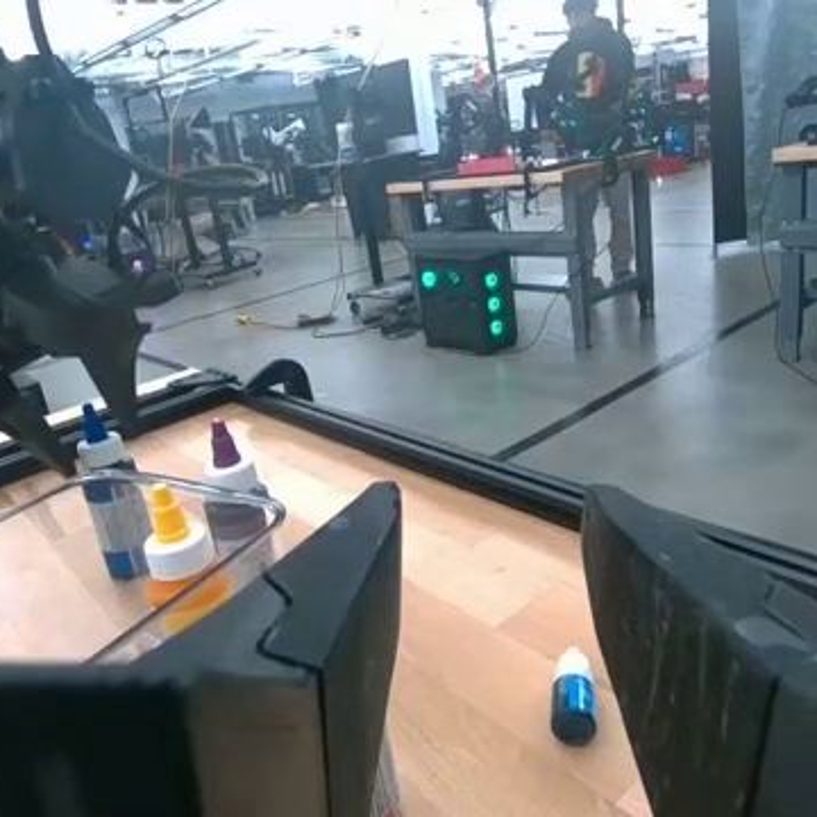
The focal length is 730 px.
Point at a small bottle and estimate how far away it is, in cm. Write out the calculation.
Position in the image: (180, 552)
Edge pixels: (148, 568), (210, 539)
Span in the image = √((210 - 148)² + (568 - 539)²) = 68 px
Physical span ≈ 2.9 cm
Distance from the camera = focal length × physical span / span in the image = 730 × 2.9 / 68 = 31.1 cm
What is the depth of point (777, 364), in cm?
289.5
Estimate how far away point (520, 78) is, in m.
3.92
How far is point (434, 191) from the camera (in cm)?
350.0
